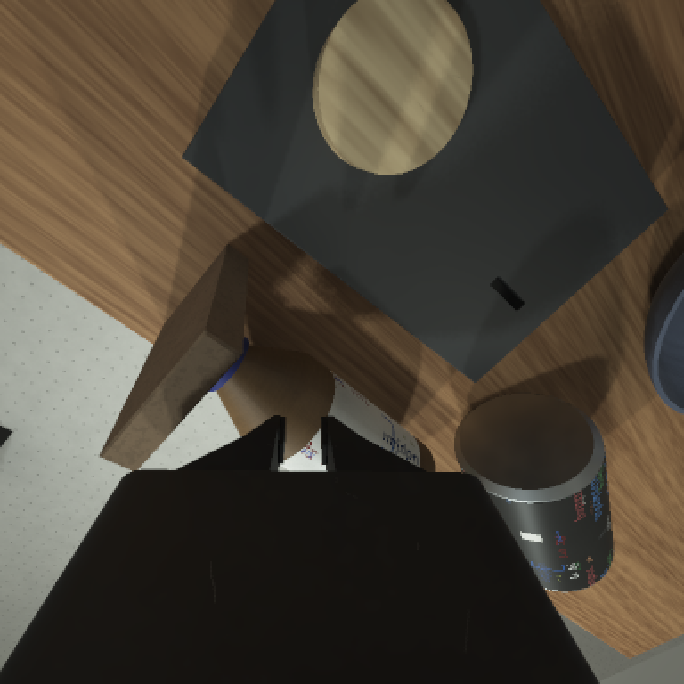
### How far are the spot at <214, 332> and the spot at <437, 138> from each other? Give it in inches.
4 inches

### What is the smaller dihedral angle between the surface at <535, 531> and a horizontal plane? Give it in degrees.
30°

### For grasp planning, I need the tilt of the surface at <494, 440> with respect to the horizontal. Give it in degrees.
90°

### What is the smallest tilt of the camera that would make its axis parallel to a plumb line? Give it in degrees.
31°

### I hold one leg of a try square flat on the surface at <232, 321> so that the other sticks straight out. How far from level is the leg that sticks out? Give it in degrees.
0°

